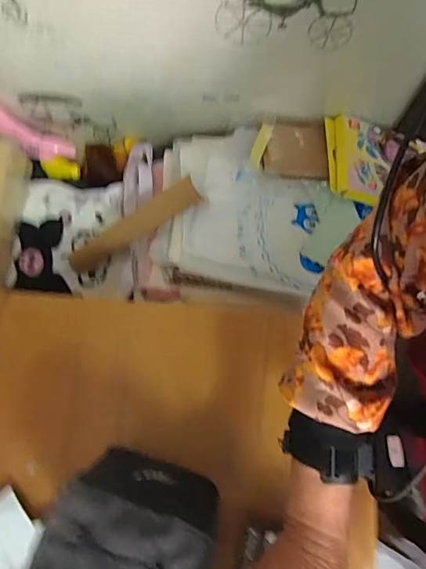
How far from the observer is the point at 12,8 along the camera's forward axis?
0.60m

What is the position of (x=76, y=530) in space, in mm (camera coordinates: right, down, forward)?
(-114, 205, 378)

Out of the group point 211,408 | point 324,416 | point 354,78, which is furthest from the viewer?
point 354,78

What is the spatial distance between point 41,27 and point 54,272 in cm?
39.5

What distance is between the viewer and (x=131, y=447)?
55.4 centimetres

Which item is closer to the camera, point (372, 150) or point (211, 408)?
point (211, 408)

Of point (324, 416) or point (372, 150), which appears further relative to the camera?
point (372, 150)

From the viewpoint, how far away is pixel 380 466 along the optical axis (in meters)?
0.39

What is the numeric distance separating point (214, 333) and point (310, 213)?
0.29 m

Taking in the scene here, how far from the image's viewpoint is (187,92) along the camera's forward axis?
740 millimetres

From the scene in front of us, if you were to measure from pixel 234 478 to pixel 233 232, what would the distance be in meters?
0.37

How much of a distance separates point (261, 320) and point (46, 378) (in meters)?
0.28

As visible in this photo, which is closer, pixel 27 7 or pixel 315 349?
pixel 315 349

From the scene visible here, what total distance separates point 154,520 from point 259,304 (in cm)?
40.6

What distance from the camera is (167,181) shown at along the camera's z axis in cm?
83.2

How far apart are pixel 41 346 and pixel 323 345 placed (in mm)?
365

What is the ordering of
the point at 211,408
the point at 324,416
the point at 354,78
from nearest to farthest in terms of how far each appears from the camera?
the point at 324,416 < the point at 211,408 < the point at 354,78

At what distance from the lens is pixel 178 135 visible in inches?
33.58

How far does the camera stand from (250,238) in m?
0.74

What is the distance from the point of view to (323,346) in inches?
14.66

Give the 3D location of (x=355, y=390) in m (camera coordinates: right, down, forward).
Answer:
(0.115, 0.086, 0.369)

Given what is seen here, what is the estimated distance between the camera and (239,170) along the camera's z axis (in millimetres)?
766

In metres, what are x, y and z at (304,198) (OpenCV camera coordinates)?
(0.148, -0.140, 0.739)
